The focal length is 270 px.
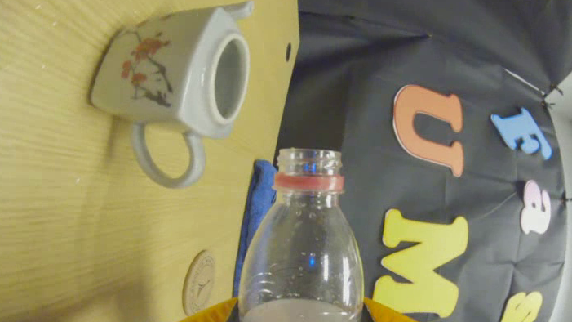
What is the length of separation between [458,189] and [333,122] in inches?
19.43

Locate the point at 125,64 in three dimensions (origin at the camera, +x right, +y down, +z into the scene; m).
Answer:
(-0.089, -0.063, 0.116)

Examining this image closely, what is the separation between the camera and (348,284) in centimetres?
9.8

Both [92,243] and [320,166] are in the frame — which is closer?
[320,166]

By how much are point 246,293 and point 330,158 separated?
79mm

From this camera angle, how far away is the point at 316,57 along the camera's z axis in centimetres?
86.0

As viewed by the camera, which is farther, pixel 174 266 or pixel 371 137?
pixel 371 137

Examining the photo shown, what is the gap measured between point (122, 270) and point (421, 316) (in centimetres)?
82.0

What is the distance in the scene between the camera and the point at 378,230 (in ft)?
2.25

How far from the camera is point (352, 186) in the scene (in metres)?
0.73

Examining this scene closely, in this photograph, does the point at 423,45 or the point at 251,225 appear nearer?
the point at 251,225

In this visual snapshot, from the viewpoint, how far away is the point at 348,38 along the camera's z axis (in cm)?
90.0

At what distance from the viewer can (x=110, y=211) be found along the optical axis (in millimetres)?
157

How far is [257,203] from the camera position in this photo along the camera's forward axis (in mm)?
476

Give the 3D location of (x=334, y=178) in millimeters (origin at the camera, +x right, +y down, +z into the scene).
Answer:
(21, 8, 110)

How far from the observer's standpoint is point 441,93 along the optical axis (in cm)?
85.6

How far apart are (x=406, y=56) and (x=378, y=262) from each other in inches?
34.25
